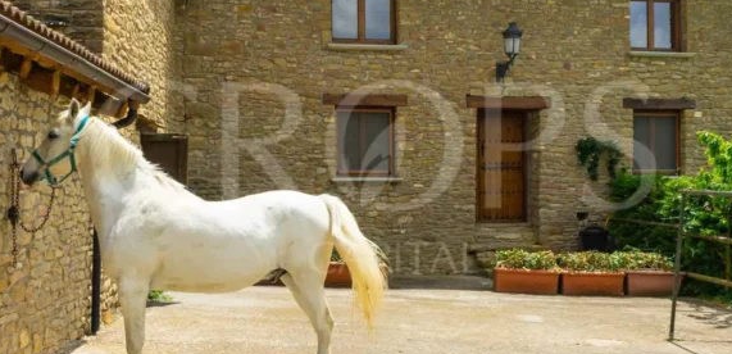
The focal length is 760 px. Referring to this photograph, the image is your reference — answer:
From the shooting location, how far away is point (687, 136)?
560 inches

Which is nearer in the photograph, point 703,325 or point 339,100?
point 703,325

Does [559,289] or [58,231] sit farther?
[559,289]

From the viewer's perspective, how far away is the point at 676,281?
7.62 m

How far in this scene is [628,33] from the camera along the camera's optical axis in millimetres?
13979

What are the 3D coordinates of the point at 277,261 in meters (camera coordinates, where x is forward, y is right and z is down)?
(5.41, -0.63, 0.60)

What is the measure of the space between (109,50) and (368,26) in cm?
659

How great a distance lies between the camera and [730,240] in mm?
8173

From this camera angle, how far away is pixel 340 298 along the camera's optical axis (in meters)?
10.4

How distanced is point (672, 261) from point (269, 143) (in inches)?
270

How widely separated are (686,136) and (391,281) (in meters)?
6.30

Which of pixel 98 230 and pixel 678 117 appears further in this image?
pixel 678 117

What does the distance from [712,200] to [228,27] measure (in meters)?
8.19

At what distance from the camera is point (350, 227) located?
550 cm

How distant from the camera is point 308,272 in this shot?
541 centimetres

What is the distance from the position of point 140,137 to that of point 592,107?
26.7 feet

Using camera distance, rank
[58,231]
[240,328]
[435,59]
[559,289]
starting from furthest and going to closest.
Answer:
[435,59] > [559,289] > [240,328] > [58,231]

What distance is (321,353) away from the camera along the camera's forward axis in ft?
17.8

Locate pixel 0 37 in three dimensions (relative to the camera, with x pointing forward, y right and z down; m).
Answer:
(4.55, -2.17, -0.83)

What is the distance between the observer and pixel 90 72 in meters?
5.86

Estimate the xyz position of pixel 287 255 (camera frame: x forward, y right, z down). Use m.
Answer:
(5.42, -0.55, 0.56)

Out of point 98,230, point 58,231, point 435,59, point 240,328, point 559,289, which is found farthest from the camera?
point 435,59

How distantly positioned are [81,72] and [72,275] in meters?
2.15
